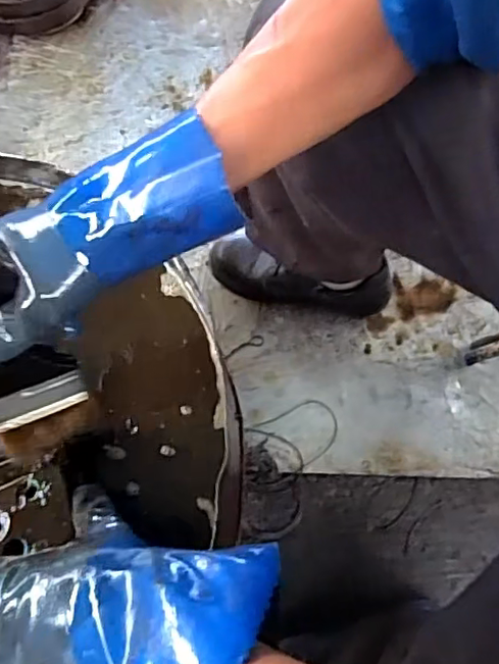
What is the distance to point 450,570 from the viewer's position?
2.553ft

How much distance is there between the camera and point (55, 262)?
0.348 metres

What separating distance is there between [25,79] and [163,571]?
96.9 centimetres

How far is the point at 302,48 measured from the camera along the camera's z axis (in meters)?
0.337

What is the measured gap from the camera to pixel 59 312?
0.358 meters

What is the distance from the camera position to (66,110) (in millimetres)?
1014

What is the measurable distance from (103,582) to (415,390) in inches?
22.50

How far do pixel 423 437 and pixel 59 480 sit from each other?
20.68 inches

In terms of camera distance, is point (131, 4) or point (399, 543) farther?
point (131, 4)

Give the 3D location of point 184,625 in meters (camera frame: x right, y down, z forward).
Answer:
(-0.034, 0.151, 0.340)

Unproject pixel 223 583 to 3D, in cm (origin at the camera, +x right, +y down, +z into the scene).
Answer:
(-1.3, 13.7, 35.6)

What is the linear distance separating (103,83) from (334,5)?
2.678 feet

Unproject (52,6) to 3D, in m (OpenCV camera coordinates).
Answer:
(-0.368, -0.616, 1.031)

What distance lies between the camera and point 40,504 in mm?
452

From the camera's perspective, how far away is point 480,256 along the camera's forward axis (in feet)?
1.559

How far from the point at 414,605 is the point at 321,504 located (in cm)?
15.6

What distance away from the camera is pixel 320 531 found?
80.0cm

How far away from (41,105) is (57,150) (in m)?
0.109

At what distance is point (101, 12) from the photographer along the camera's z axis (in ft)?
3.558
